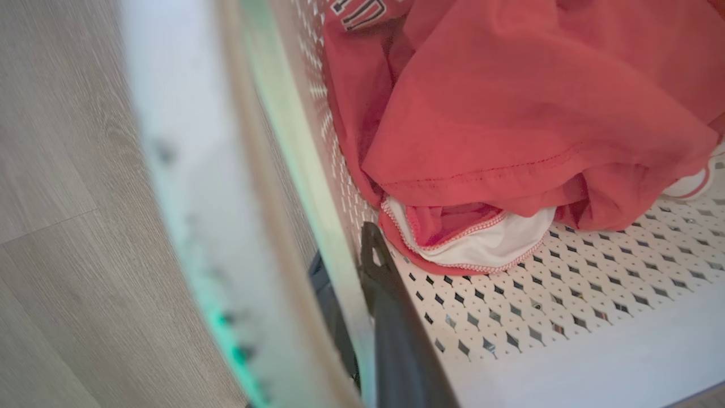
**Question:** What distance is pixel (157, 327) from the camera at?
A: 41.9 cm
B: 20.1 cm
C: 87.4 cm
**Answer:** A

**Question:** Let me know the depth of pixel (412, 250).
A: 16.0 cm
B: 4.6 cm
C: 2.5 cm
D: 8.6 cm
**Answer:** A

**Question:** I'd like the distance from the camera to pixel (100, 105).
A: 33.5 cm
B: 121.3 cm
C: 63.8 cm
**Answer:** A

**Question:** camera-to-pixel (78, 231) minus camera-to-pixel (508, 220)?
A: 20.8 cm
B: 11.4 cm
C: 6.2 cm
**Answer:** A

